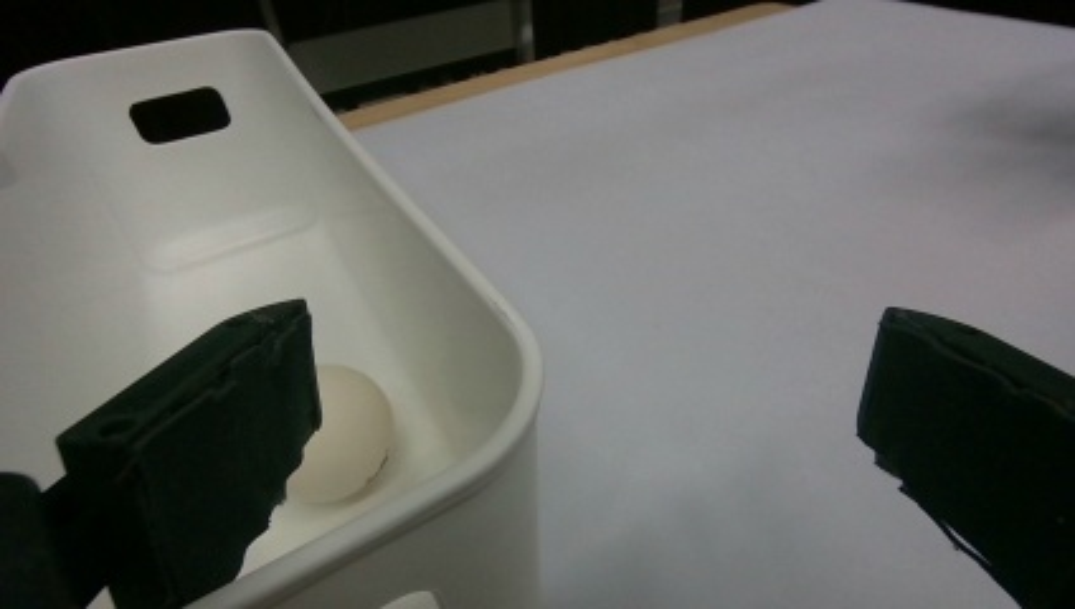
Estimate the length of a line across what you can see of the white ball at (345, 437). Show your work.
Actual size ≈ 4.3 cm
Endpoints: (329, 501), (363, 373)
Size in the image = √((363 - 329)² + (501 - 373)²) = 132 px
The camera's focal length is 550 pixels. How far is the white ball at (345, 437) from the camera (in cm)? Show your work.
Distance from the camera = focal length × actual size / size in the image = 550 × 4.3 / 132 = 17.9 cm
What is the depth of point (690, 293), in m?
0.241
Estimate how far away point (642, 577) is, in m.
0.151
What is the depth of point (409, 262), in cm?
13.7
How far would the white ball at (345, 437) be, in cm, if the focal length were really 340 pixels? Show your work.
Distance from the camera = focal length × actual size / size in the image = 340 × 4.3 / 132 = 11.1 cm
